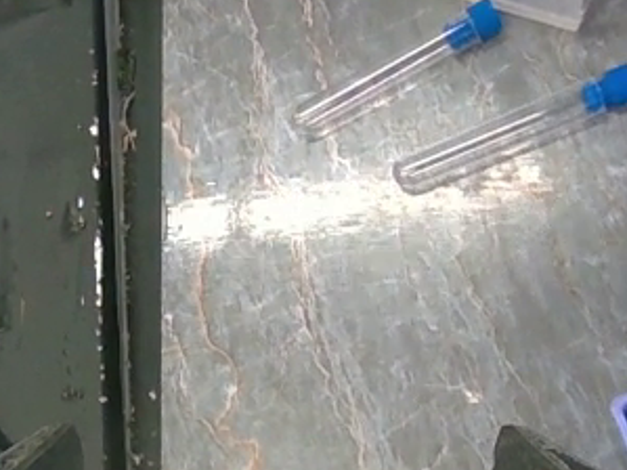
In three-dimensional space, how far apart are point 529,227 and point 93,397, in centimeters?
18.6 centimeters.

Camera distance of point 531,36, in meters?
0.311 meters.

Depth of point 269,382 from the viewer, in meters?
0.315 meters.

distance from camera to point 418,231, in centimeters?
30.9 centimeters.

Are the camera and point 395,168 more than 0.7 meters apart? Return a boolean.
False

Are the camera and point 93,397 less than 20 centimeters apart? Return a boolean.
False

